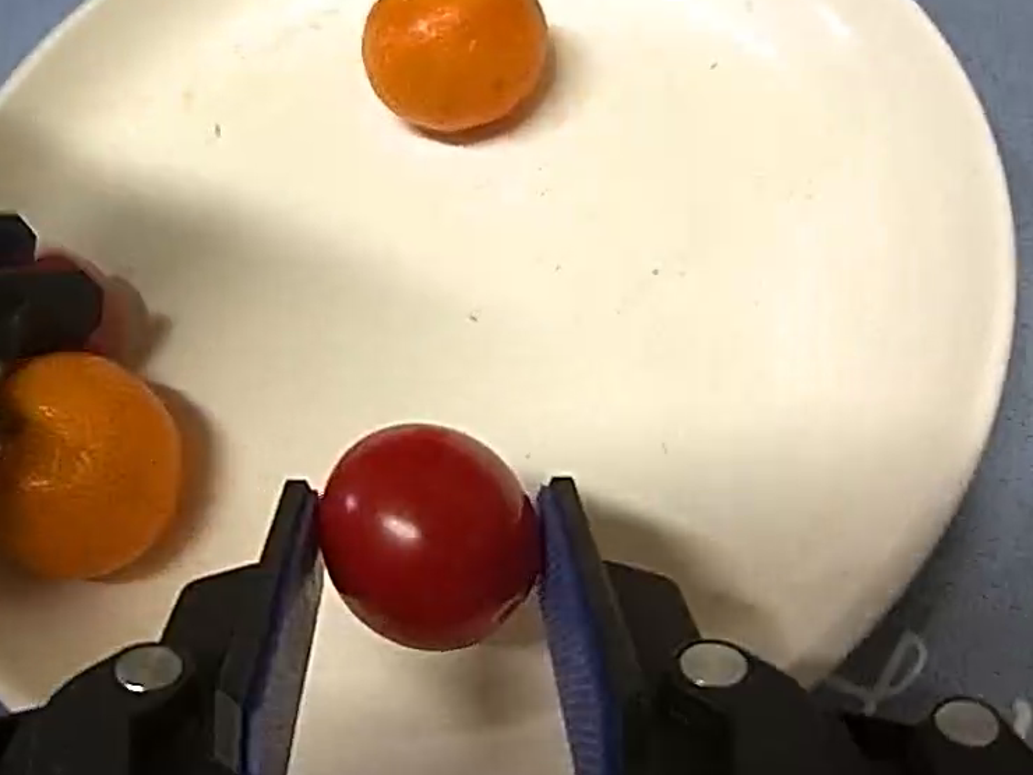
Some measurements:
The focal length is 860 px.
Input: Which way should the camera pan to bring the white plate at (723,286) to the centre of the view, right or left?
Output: Right.
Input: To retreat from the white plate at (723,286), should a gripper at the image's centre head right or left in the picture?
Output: Left.
